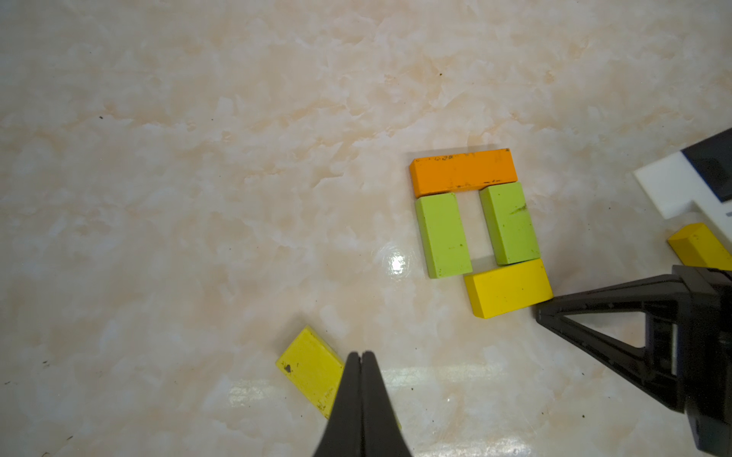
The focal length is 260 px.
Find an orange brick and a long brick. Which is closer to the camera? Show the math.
Orange brick: pixel (464, 171), depth ≈ 21.0 cm
Long brick: pixel (310, 368), depth ≈ 16.8 cm
Depths: 16.8 < 21.0
Closer: long brick
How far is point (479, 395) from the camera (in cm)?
19.1
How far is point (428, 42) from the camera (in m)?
0.249
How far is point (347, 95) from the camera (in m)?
0.228
